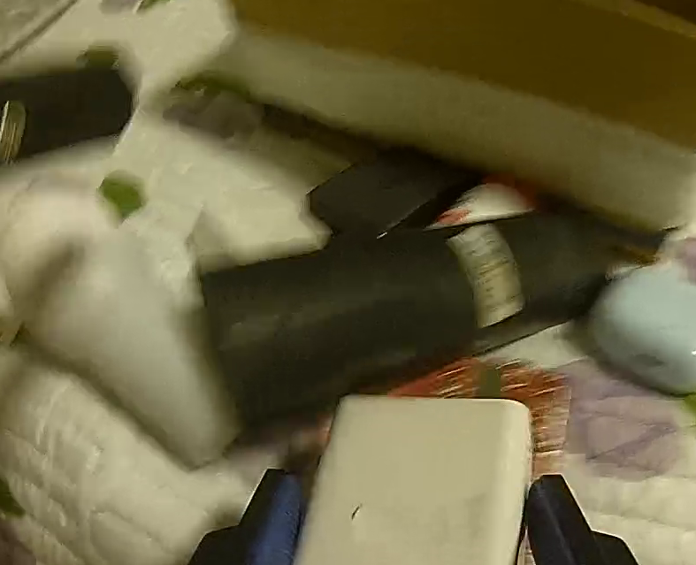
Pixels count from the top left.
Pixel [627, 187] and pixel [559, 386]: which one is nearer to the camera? pixel [559, 386]
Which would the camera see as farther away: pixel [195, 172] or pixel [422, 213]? pixel [195, 172]
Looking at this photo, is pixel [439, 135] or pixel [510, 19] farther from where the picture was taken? pixel [439, 135]
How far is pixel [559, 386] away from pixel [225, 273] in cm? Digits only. 10.1
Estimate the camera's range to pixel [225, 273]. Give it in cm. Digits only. 13.6
